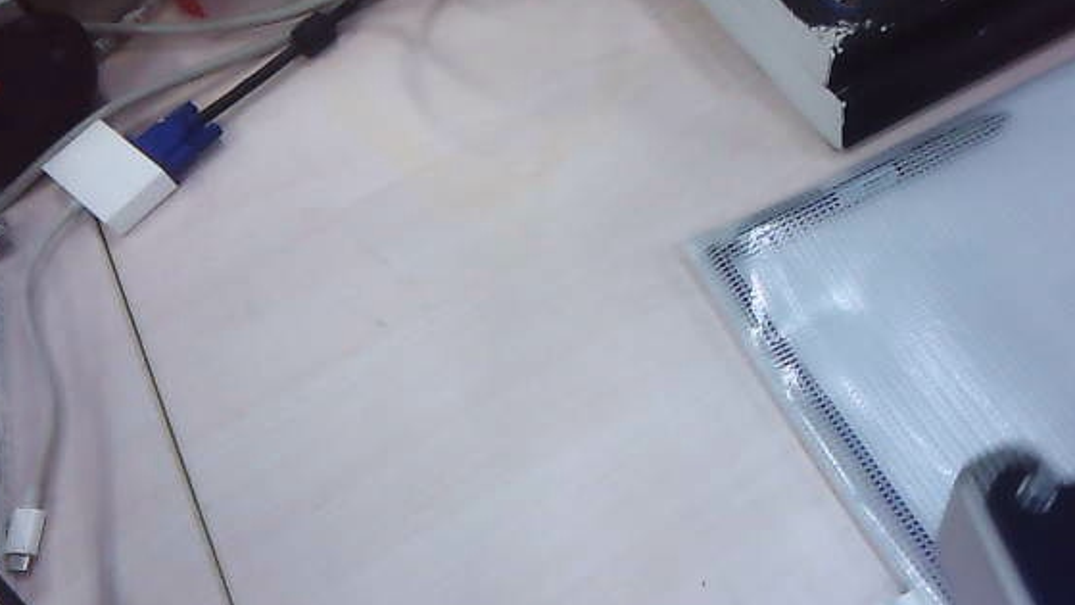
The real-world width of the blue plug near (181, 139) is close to 3.5cm.
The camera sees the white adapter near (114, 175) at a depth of 43.5cm.
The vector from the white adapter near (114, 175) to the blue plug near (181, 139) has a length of 3.7cm.
